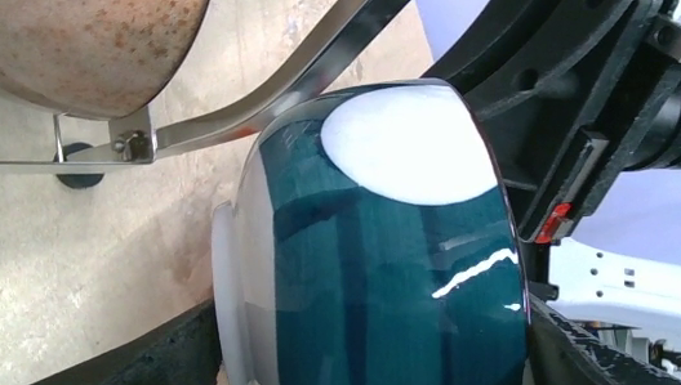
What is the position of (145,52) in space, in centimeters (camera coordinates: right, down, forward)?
(-5.9, -4.3, 17.7)

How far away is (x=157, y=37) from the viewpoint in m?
0.17

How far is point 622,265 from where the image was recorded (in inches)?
17.08

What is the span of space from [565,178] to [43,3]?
17.0 centimetres

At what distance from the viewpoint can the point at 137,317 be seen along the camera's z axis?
0.32 m

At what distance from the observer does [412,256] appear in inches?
4.23

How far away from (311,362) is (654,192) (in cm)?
67.6

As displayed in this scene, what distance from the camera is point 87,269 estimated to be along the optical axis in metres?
0.30

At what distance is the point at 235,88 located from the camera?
39.9 centimetres

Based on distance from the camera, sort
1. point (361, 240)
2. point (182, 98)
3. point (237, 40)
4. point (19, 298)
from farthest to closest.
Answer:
point (237, 40) > point (182, 98) > point (19, 298) > point (361, 240)

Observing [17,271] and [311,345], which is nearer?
[311,345]

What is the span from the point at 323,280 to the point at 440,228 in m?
0.03

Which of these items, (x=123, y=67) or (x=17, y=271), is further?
(x=17, y=271)

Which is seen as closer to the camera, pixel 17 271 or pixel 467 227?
pixel 467 227

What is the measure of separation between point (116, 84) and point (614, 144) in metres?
0.17

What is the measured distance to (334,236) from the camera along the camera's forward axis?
0.11 meters

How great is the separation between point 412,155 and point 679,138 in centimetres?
15.6

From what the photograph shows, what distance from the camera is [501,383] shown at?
10.7 cm

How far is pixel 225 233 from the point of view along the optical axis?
0.424 feet

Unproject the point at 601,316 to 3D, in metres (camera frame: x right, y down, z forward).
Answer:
(0.213, 0.101, 0.426)

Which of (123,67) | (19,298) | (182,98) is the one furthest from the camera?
(182,98)

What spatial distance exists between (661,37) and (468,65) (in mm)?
64

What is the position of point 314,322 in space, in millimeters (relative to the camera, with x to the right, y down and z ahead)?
(-5, 26, 109)
